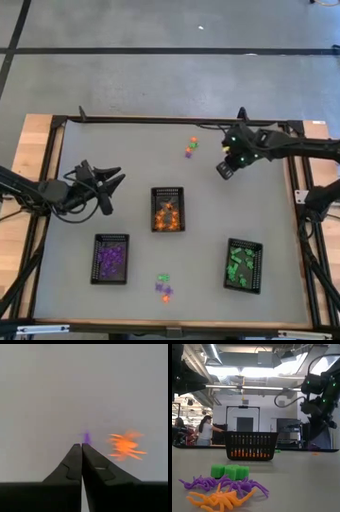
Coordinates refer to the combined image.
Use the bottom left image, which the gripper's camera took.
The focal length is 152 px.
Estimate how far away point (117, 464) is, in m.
0.150
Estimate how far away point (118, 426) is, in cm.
15.0
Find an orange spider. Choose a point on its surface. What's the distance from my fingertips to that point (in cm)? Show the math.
Where the fingertips would meet: at (80, 452), depth ~ 10.9 cm
Orange spider: at (126, 445), depth ~ 14.8 cm
Forward = object depth - fingertip depth = 14.8 - 10.9 = 3.9 cm
Right of the fingertips ~ 4.9 cm
Down from the fingertips ~ 0.0 cm
Distance = sqrt(forward**2 + right**2 + down**2) = sqrt(3.9**2 + 4.9**2 + 0.0**2) = 6.3 cm
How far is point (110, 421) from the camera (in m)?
0.152
